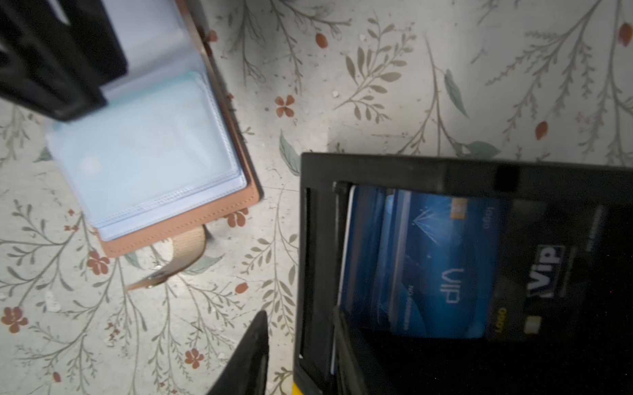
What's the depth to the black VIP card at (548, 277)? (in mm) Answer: about 139 mm
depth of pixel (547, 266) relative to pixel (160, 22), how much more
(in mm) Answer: about 25 mm
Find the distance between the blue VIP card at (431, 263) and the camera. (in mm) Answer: about 134 mm
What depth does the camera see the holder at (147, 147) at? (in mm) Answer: about 123 mm
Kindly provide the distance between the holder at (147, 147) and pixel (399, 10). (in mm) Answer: about 156 mm
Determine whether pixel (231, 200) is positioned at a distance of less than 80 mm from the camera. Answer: no
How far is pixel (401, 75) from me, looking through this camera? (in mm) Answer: about 134 mm
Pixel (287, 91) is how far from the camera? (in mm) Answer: about 131 mm
